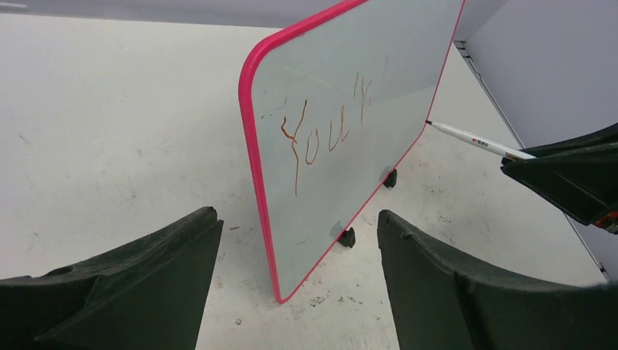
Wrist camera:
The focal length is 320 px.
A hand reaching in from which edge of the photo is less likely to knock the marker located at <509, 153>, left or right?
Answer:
left
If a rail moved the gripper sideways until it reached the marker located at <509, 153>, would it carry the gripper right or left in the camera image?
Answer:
right
